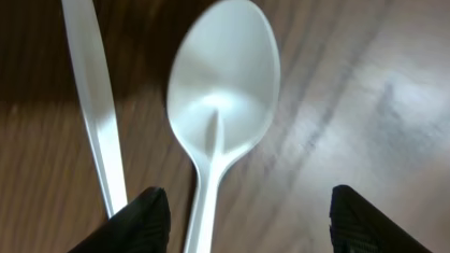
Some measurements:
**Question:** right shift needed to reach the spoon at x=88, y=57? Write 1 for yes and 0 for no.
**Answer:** 0

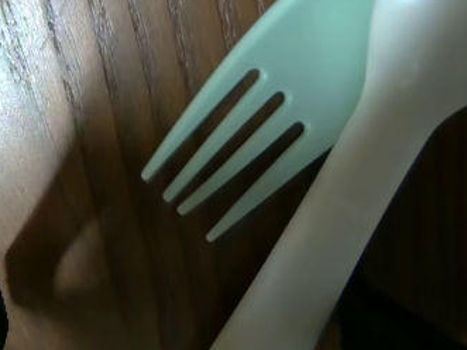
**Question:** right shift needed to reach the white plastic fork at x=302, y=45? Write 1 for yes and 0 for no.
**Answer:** 1

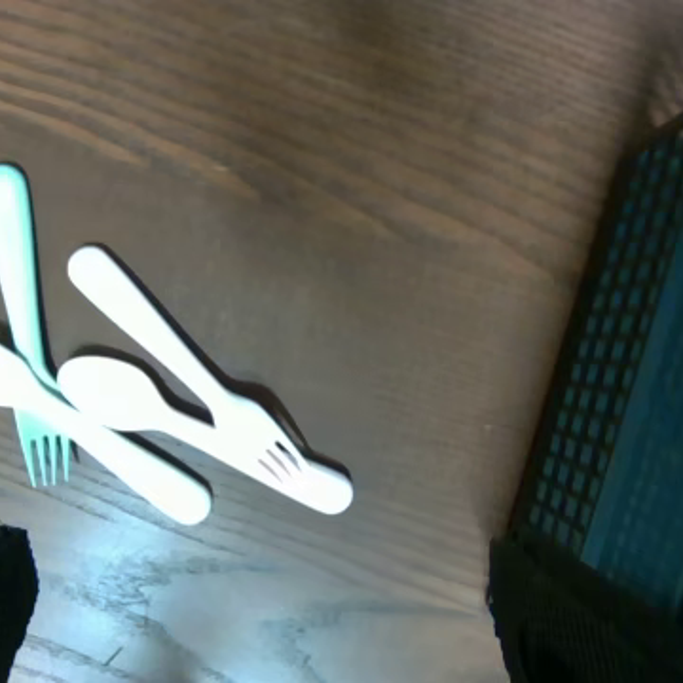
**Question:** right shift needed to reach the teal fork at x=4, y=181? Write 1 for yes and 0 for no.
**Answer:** 0

